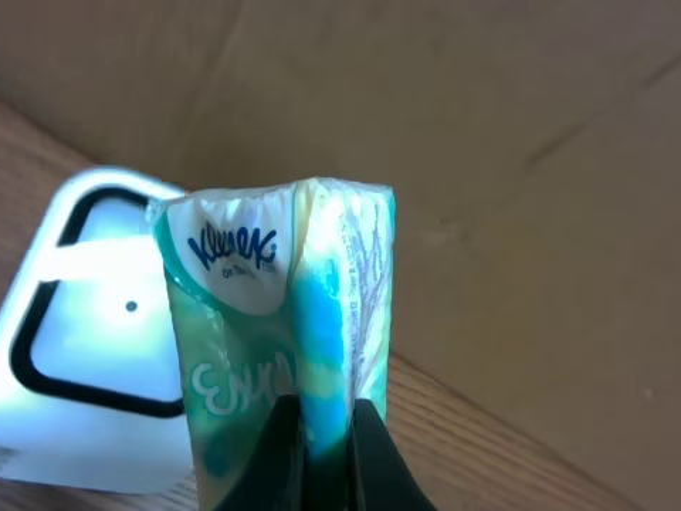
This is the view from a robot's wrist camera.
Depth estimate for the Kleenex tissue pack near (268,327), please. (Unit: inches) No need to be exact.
4 inches
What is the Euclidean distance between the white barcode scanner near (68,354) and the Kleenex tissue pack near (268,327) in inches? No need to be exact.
5 inches
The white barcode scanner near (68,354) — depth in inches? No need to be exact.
7 inches
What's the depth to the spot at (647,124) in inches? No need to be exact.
7 inches
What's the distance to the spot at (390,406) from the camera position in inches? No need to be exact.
12 inches
